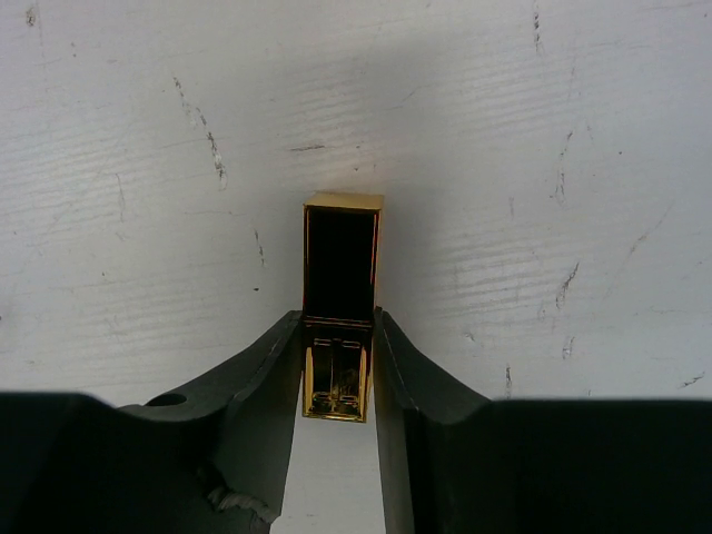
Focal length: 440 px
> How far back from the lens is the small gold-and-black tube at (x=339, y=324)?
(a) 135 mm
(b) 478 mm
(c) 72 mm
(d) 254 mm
a
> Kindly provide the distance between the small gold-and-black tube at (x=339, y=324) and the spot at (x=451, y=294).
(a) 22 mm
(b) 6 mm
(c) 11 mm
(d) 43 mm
d
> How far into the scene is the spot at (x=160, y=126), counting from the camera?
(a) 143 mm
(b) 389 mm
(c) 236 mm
a
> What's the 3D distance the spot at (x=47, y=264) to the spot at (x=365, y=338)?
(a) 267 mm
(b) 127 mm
b
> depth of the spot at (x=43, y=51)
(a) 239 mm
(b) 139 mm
b
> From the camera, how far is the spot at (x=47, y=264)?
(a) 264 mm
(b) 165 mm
b
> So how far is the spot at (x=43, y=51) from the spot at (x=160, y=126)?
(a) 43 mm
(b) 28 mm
a
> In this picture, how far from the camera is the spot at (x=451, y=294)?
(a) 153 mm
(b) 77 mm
a
